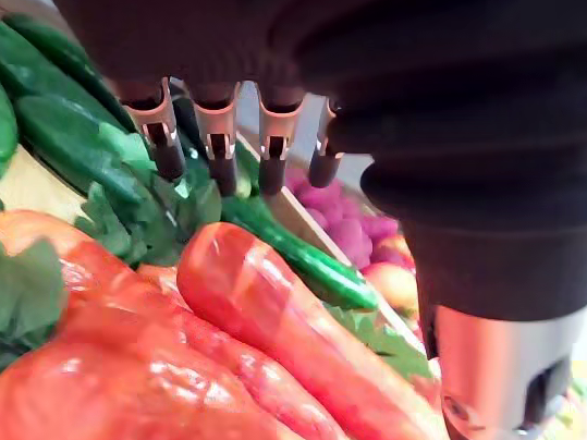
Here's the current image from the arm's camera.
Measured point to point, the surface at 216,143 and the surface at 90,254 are 8.0 centimeters apart.
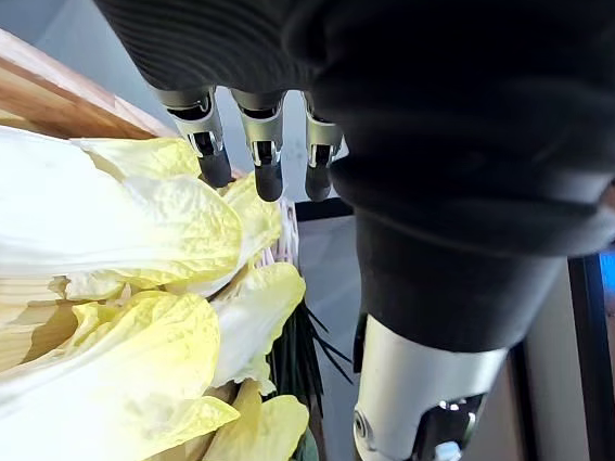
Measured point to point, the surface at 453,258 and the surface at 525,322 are 2.1 centimeters apart.
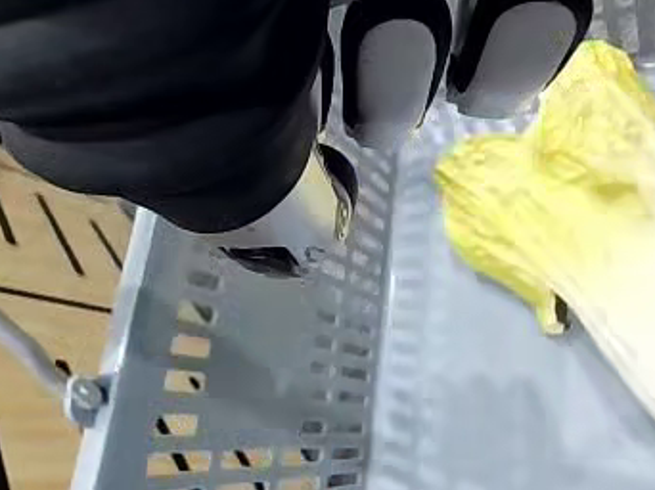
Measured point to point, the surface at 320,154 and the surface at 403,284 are 26.5 centimeters apart.
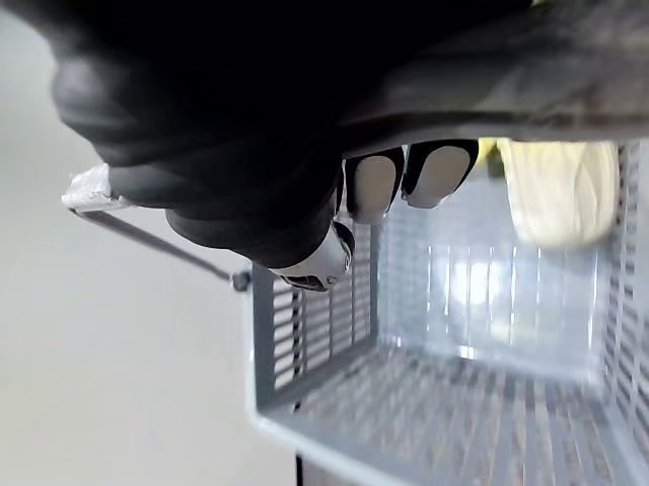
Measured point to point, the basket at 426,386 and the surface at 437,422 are 5.1 centimeters apart.
